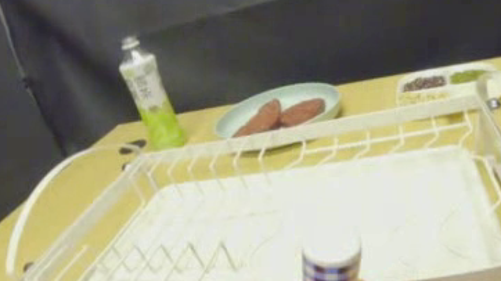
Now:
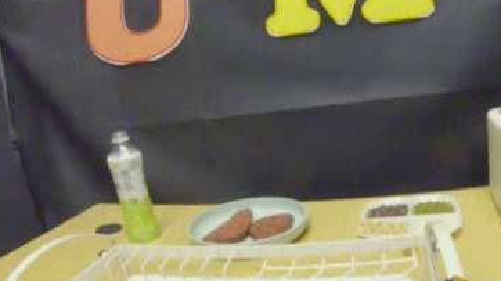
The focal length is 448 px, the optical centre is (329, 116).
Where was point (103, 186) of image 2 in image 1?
[121, 103]
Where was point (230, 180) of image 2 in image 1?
[252, 75]
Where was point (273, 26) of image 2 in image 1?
out of view
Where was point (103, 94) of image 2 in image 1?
[107, 11]
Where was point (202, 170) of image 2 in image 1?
[222, 69]
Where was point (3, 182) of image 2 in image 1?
[19, 122]
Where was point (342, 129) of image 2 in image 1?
[364, 10]
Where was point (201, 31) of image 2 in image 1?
out of view
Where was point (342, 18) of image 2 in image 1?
out of view
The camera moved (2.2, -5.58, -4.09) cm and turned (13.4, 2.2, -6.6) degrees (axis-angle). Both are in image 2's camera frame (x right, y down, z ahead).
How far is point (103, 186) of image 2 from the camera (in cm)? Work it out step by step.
Same point in image 1: (121, 103)
Lens distortion: too large to triangulate
Depth: about 96.6 cm
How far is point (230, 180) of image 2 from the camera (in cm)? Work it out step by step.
Same point in image 1: (252, 75)
Lens distortion: too large to triangulate
Depth: about 91.7 cm
